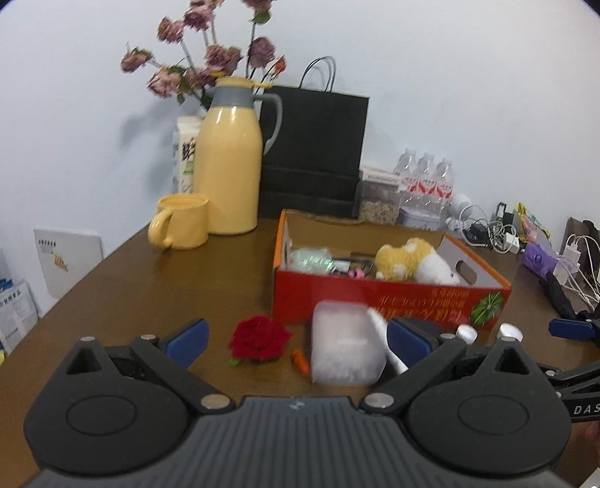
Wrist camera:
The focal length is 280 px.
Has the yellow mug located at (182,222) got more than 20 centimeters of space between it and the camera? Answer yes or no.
Yes

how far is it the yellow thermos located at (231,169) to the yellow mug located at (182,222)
Roughly 13.7 centimeters

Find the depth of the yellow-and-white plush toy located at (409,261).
Roughly 40.6 centimeters

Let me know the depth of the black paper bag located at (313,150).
Roughly 62.9 centimeters

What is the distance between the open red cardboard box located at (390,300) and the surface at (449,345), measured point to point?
Roughly 22.2 centimeters

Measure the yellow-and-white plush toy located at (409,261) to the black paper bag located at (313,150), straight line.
Roughly 36.2 centimeters

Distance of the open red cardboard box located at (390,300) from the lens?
Roughly 29.9 centimeters

